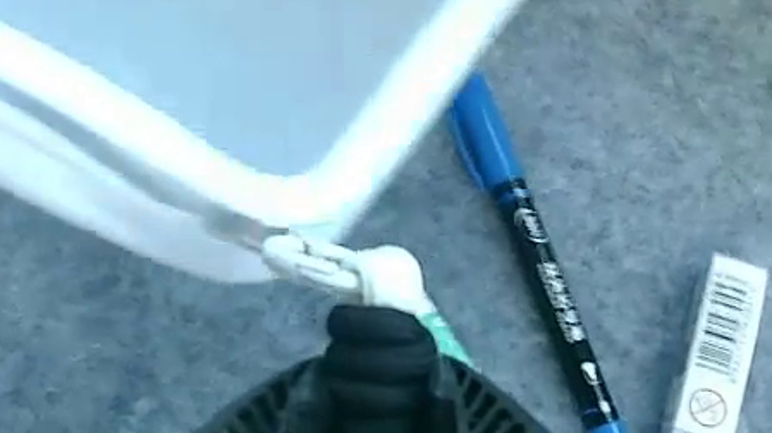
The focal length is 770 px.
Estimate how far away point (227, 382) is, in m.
0.22
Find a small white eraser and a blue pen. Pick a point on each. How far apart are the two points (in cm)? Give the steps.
Small white eraser: pixel (714, 365), depth ≈ 21.3 cm
Blue pen: pixel (547, 282), depth ≈ 22.1 cm
Difference across the image ≈ 4.9 cm
Depth difference = 22.1 - 21.3 = 0.8 cm
Total distance = √(difference across the image² + depth difference²) = √(4.9² + 0.8²) = 5.0 cm
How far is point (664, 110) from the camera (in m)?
0.24
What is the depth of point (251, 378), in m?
0.22
